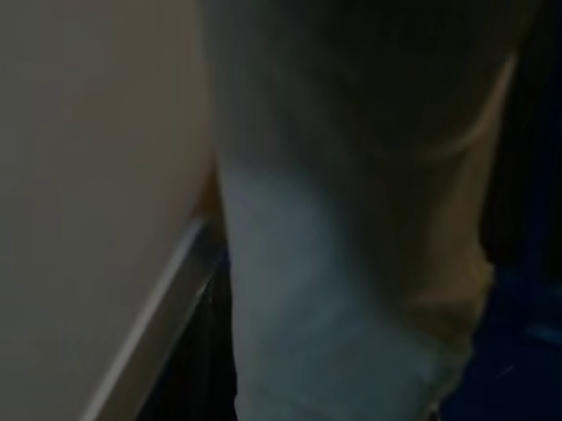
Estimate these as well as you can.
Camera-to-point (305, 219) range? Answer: about 4.8 centimeters
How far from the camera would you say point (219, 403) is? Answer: about 6.9 centimeters
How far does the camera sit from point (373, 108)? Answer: about 4.2 centimeters
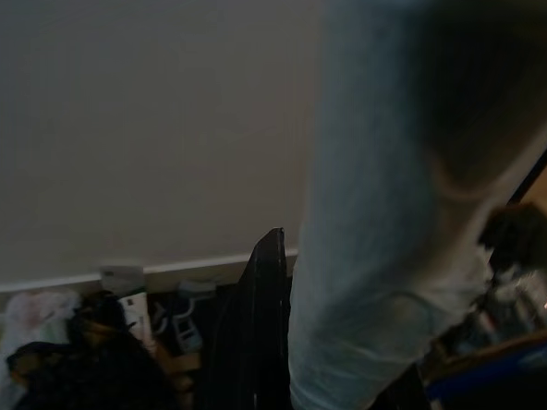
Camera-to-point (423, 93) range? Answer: about 3.9 centimeters
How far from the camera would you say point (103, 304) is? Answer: about 69.2 centimeters
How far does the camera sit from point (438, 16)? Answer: about 3.8 centimeters
